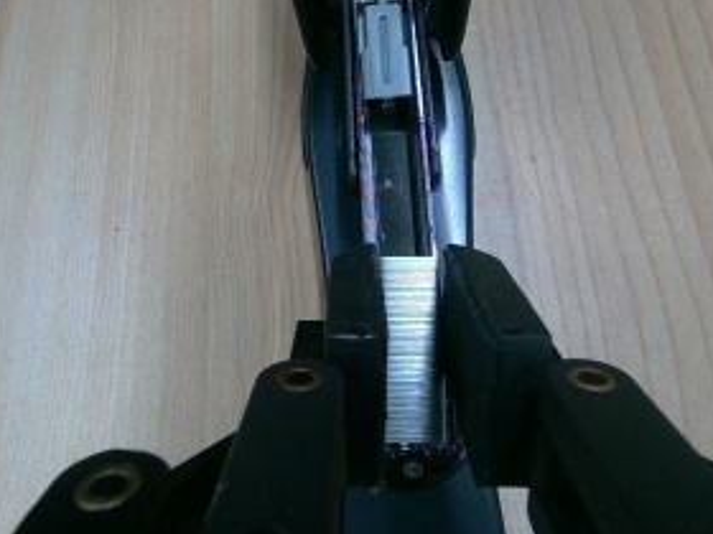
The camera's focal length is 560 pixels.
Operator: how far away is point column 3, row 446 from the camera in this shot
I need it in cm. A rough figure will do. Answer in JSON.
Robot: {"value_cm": 16}
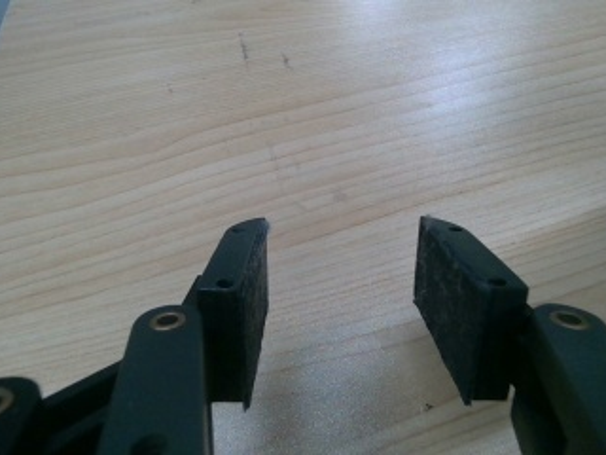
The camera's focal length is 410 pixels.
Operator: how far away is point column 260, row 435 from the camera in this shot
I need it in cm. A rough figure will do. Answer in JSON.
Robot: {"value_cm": 12}
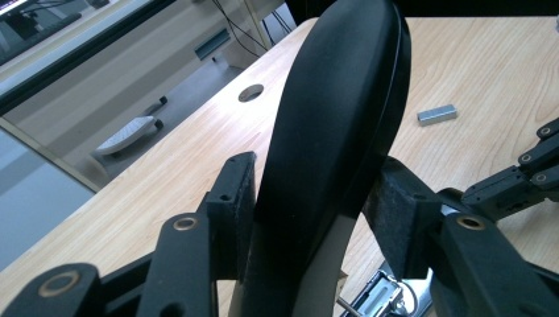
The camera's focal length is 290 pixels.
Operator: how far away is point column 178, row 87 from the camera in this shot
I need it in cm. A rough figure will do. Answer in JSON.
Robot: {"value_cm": 225}
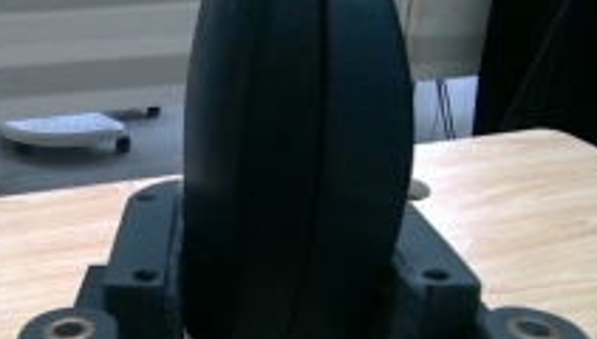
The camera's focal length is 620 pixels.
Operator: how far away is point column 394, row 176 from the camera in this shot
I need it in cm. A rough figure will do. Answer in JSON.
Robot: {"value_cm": 8}
